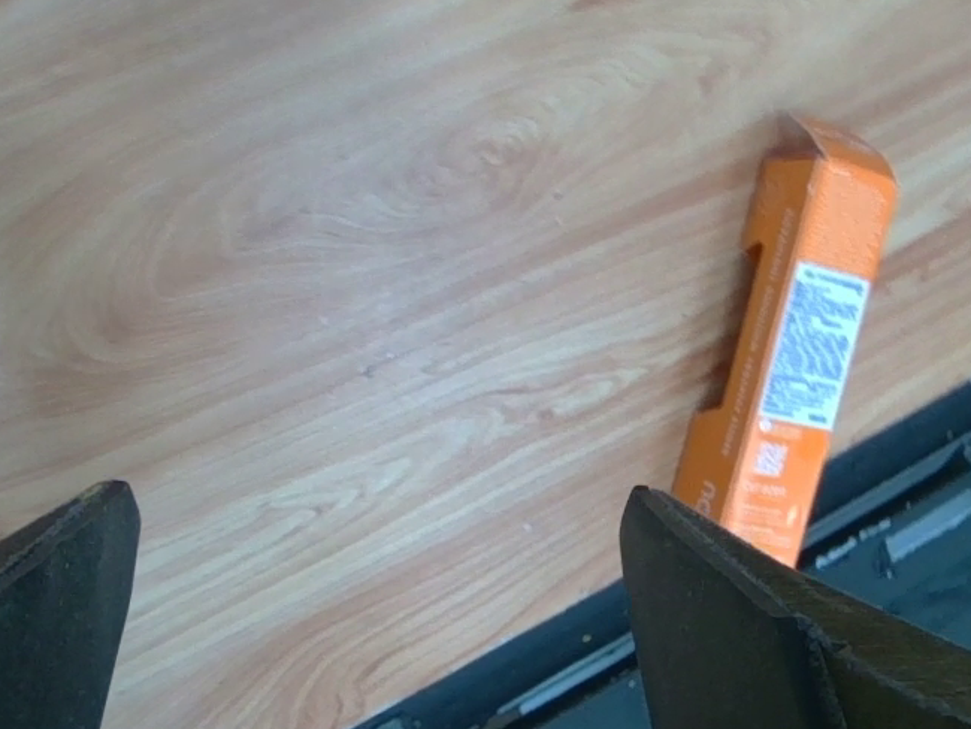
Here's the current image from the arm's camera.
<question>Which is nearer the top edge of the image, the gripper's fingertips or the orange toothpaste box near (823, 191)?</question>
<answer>The orange toothpaste box near (823, 191) is nearer the top of the image than the gripper's fingertips.</answer>
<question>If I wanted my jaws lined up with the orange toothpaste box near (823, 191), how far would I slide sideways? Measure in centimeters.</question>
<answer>For the orange toothpaste box near (823, 191): 14.7 cm right.</answer>
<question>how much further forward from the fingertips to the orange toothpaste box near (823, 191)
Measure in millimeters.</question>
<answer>Estimated 178 mm.</answer>
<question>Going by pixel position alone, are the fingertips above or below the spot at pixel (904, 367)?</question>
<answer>In the photo, the fingertips are below the spot at pixel (904, 367).</answer>
